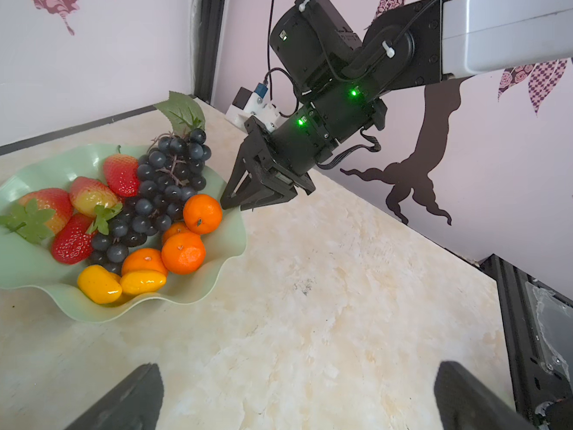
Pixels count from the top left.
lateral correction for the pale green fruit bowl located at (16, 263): Left.
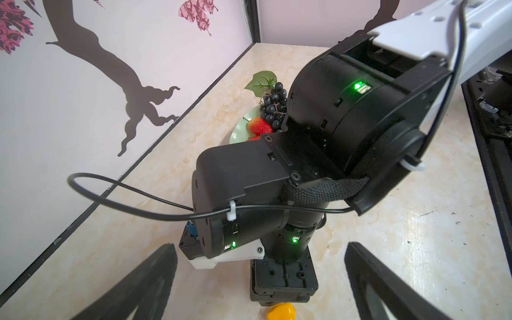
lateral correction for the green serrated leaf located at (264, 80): Right.
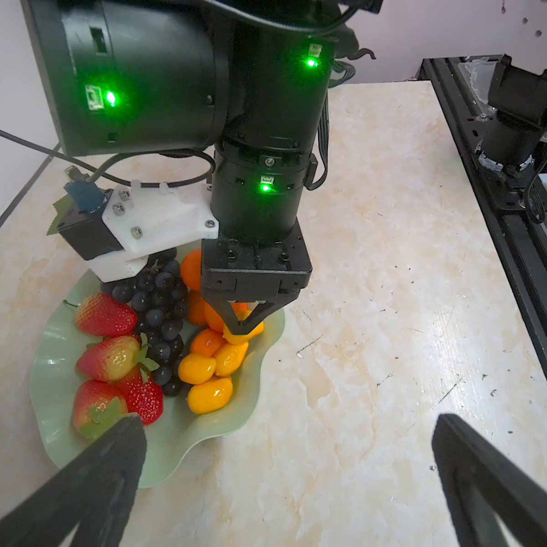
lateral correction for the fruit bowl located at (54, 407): Left.
